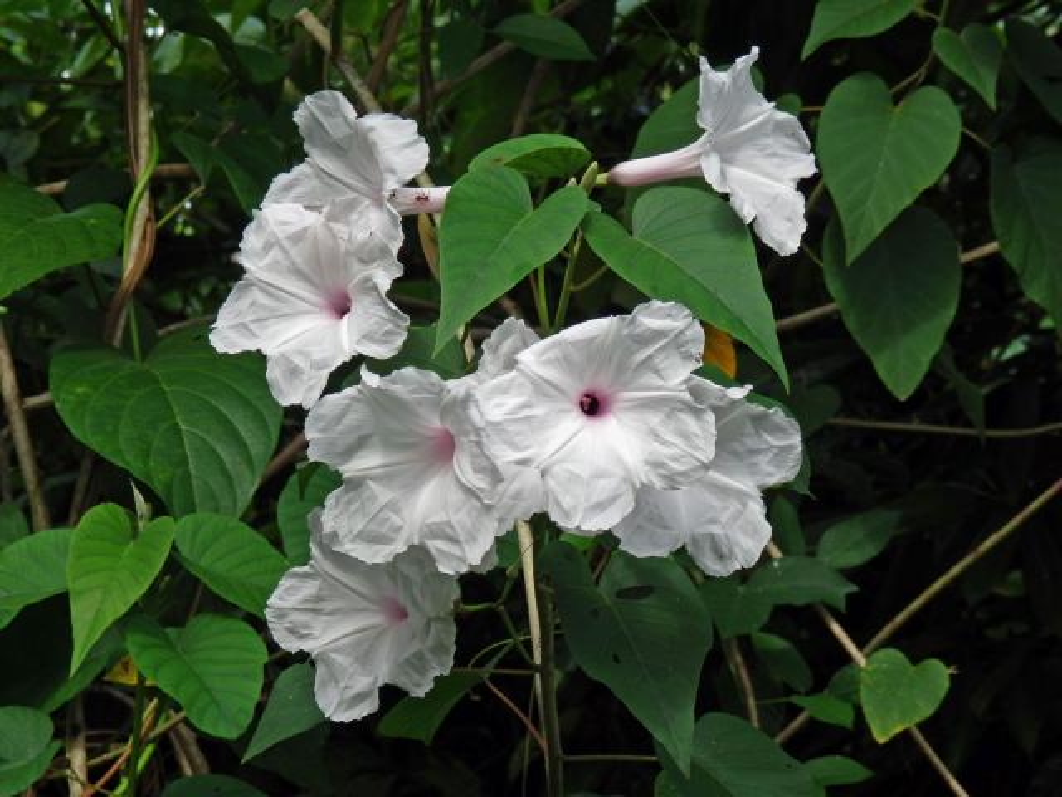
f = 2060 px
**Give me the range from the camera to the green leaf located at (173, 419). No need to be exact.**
Relative to the camera, the green leaf located at (173, 419) sits at a depth of 74cm.

